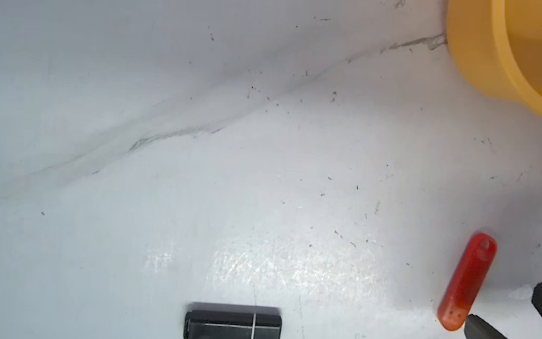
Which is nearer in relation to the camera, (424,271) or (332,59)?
(332,59)

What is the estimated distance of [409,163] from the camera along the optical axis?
208 mm

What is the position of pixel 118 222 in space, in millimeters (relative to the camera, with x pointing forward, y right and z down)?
(215, -83, 28)

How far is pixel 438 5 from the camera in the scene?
191mm

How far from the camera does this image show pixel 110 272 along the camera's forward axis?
0.722 ft

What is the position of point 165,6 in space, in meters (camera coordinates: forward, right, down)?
(0.194, -0.053, -0.080)

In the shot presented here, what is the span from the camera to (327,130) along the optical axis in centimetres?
20.4

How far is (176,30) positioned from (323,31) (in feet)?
0.257

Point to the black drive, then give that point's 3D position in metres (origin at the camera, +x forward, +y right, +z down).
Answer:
[232, 325], at (0.218, -0.021, 0.086)

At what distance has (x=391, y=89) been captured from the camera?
200 mm

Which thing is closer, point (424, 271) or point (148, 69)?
point (148, 69)

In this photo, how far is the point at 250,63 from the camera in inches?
7.80

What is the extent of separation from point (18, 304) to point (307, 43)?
0.211 meters

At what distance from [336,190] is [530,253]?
0.142m

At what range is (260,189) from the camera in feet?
0.692

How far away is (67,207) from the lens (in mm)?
213
